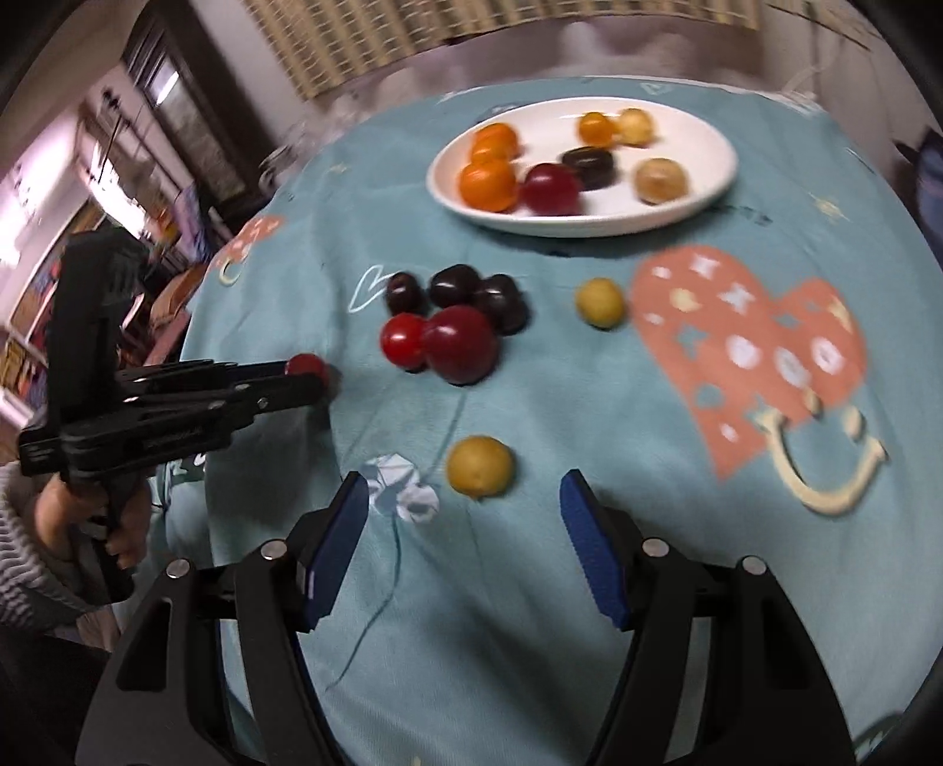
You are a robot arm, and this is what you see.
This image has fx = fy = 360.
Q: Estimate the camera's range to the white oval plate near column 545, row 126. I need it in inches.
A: Relative to the camera, the white oval plate near column 545, row 126 sits at a depth of 11.8 inches.
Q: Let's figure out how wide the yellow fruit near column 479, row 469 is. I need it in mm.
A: The yellow fruit near column 479, row 469 is approximately 28 millimeters in width.
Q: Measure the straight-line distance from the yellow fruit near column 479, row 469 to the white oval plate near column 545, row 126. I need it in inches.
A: The vector from the yellow fruit near column 479, row 469 to the white oval plate near column 545, row 126 has a length of 13.8 inches.
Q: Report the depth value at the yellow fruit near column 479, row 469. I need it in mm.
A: Seen from the camera, the yellow fruit near column 479, row 469 lies at a depth of 144 millimeters.
